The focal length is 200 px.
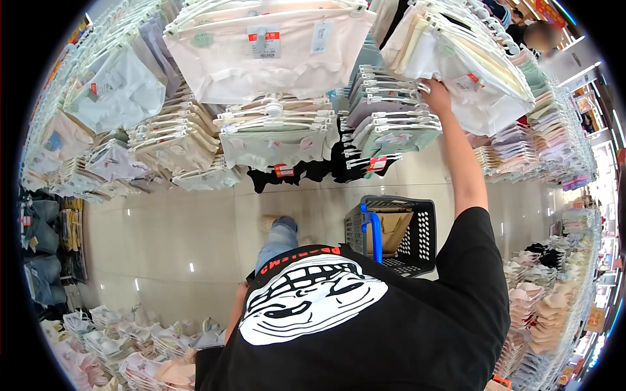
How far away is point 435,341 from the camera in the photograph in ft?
0.458

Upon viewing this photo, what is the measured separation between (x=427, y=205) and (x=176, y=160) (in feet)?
3.866

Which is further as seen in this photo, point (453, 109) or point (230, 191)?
point (230, 191)

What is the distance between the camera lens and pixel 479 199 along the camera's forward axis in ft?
0.862

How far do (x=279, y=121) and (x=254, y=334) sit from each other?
0.434 m

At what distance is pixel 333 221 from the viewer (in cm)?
139.4

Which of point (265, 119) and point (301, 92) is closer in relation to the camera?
point (301, 92)

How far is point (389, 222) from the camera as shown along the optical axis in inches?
42.81

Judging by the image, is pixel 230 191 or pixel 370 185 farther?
pixel 370 185

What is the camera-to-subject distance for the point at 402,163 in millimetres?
1408

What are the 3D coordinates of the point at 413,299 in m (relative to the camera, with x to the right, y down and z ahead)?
(0.102, 0.106, 0.204)

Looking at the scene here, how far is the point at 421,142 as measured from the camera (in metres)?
0.638

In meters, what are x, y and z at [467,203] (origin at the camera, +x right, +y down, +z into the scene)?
(0.237, -0.009, 0.277)

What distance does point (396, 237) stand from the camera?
1.197 meters

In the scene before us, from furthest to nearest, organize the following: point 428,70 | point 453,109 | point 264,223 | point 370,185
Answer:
point 370,185 → point 264,223 → point 453,109 → point 428,70

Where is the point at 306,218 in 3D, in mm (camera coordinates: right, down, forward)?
(-132, 61, 1366)

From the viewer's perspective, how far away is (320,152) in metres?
0.641

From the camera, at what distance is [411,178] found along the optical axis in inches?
54.71

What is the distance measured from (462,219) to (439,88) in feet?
1.101

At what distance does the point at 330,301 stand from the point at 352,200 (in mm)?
1248

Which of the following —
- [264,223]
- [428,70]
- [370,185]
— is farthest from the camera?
[370,185]

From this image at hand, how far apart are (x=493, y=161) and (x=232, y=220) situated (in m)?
1.815

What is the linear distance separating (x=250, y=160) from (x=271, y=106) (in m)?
0.284
